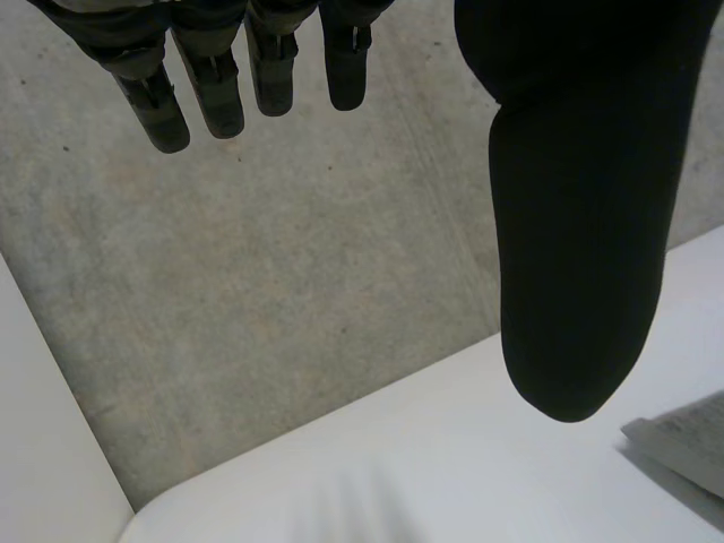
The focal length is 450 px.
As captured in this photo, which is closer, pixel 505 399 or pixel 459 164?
pixel 505 399

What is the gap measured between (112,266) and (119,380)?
155mm

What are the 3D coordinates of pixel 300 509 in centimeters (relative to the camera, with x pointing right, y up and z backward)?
(-6.6, -24.8, -46.7)

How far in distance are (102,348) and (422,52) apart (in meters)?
0.61

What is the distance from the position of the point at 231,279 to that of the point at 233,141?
0.617 feet

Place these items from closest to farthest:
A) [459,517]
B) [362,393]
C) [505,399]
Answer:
[459,517]
[505,399]
[362,393]

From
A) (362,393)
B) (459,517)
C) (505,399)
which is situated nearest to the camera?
(459,517)

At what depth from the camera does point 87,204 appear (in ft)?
1.90

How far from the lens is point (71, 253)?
1.905 feet

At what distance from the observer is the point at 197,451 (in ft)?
2.02

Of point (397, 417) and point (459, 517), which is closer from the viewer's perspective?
point (459, 517)

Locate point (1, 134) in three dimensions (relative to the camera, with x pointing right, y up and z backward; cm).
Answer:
(-46.1, 18.0, -56.2)

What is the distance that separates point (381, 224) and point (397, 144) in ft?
0.39

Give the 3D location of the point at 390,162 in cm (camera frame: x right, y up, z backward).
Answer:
(4.0, 16.2, -63.6)

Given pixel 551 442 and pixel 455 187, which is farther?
pixel 455 187

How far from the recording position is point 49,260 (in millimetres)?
577

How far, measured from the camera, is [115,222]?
1.923ft

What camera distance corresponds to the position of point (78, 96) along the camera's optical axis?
1.876 ft

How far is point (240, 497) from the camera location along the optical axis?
523mm

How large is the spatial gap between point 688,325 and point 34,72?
87.3 cm

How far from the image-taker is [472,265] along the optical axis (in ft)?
2.17

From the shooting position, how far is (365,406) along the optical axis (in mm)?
618

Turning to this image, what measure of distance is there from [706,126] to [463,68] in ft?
1.37
